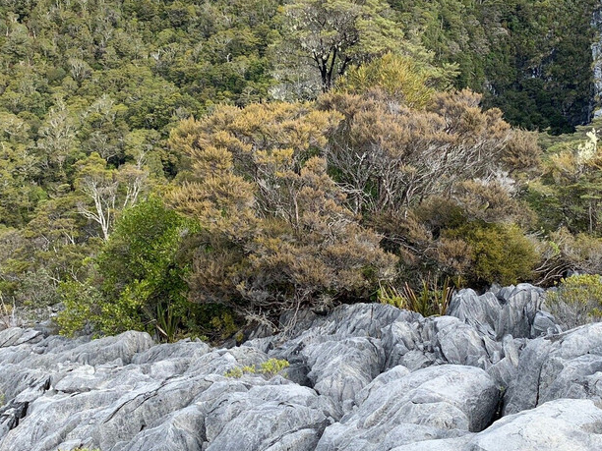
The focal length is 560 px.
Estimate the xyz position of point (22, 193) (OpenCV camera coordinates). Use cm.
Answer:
(-2374, -292, 5157)

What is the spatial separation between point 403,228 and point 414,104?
4165 millimetres

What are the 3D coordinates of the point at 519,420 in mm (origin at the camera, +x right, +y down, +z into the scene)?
(1727, 1529, 4341)

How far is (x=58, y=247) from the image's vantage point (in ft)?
103

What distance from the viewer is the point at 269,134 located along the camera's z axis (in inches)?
453

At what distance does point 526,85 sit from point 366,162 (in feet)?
217

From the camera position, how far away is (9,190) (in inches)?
2042

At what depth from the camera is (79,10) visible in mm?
80858

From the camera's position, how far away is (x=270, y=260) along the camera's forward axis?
10579 millimetres

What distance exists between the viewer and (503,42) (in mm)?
72142

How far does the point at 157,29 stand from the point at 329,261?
73.7 meters

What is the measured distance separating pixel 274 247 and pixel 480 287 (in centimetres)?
413

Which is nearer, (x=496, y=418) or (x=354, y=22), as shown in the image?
(x=496, y=418)

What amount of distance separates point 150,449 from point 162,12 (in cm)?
8058

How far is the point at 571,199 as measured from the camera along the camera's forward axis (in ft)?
50.3

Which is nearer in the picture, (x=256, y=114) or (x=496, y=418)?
(x=496, y=418)

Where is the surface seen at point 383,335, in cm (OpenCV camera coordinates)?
(133, 174, 894)

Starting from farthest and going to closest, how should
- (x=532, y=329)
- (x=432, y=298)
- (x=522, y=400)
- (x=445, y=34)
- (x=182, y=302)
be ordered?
(x=445, y=34) → (x=182, y=302) → (x=432, y=298) → (x=532, y=329) → (x=522, y=400)

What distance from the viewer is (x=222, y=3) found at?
76430 mm

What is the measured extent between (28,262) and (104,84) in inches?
1870

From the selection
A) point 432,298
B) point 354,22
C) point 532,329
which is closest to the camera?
point 532,329

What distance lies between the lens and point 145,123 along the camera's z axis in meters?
60.4

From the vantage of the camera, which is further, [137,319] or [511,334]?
[137,319]
